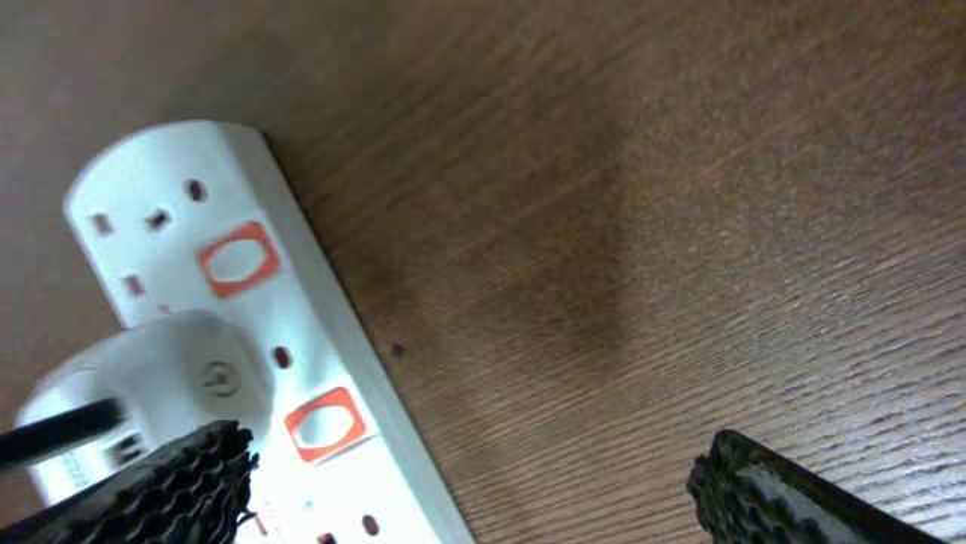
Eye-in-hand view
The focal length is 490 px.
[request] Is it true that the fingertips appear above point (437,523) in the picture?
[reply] yes
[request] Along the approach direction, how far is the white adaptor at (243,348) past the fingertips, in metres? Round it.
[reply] 0.04
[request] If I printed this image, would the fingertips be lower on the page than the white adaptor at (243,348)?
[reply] yes
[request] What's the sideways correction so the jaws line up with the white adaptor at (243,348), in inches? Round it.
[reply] 3 to the left
